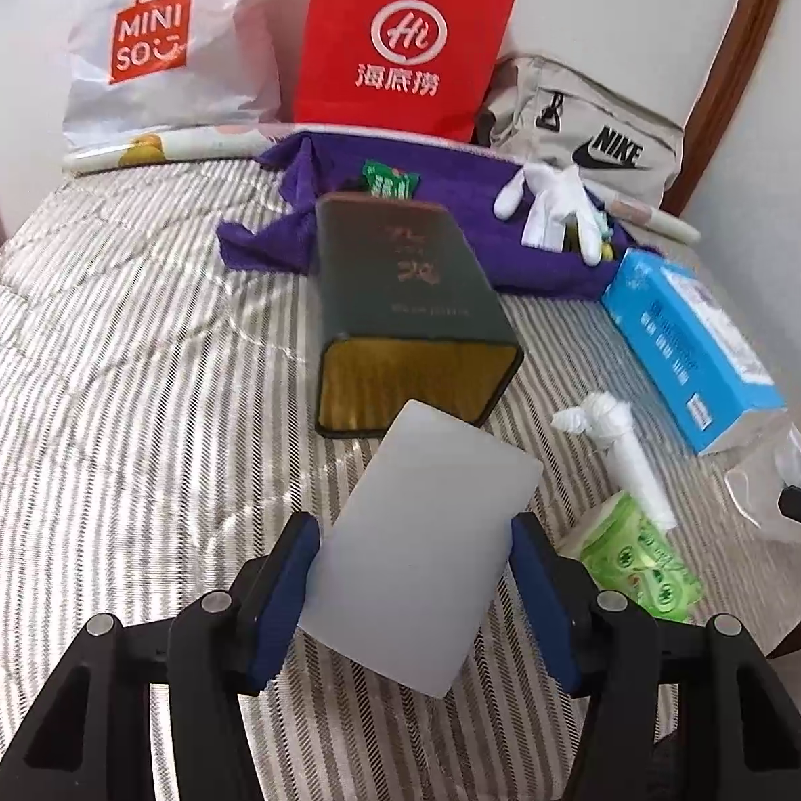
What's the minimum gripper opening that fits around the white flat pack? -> 50 millimeters
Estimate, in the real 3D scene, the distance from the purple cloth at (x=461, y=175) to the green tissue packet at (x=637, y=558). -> 395 millimeters
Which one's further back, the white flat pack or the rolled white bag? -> the rolled white bag
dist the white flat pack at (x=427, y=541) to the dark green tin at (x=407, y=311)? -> 82 millimeters
